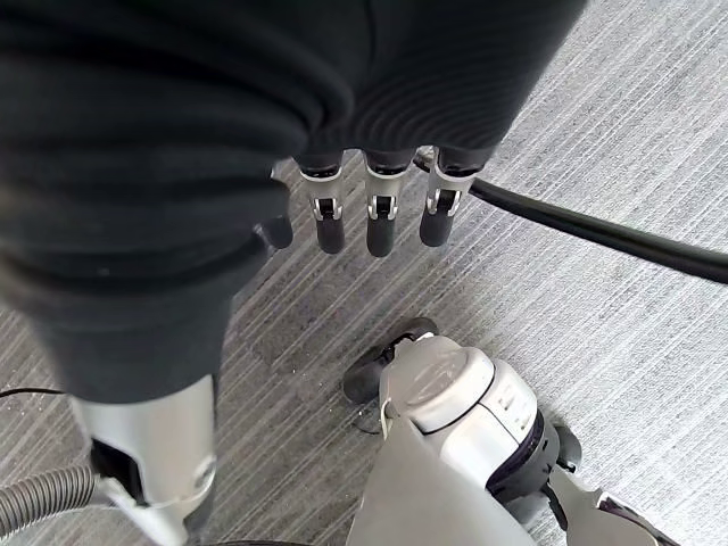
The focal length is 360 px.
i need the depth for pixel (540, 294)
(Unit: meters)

Somewhere near 0.586 meters.

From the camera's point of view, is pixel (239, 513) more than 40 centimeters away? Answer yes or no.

yes

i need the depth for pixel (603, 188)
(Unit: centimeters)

It's 55.6 centimeters away.

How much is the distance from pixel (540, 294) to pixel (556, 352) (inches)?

~4.0 inches

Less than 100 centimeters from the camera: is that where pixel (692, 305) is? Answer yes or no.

yes

